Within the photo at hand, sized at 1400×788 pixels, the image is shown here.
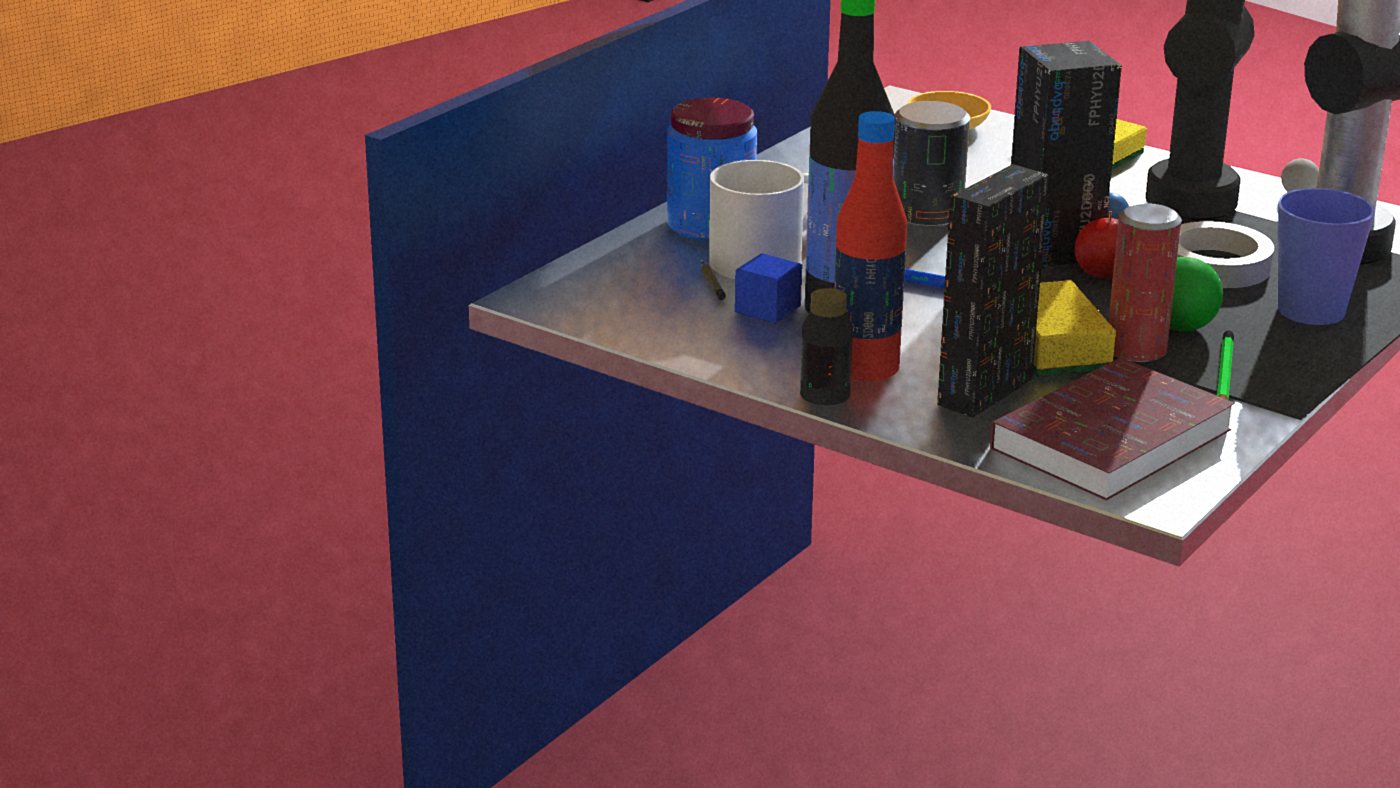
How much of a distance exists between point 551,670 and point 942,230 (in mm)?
691

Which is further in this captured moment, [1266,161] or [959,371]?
[1266,161]

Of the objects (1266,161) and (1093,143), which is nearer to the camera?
(1093,143)

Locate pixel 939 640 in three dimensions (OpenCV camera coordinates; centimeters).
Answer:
(29.3, 30.1, 285.7)

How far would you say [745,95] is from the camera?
262.6 cm

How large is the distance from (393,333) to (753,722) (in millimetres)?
735

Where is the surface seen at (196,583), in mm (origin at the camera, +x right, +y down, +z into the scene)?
(-638, 240, 2958)

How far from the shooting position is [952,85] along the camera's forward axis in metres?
4.64

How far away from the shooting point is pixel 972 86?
4.64m

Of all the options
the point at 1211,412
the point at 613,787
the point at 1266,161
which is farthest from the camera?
the point at 1266,161

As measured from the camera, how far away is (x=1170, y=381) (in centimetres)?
197.6

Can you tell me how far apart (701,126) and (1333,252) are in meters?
0.60

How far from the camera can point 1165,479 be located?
187.7cm

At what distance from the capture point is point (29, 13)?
167.87 inches

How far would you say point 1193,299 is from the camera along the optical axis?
2.07 metres

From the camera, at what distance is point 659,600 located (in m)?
2.77

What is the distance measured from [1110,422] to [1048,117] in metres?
0.38
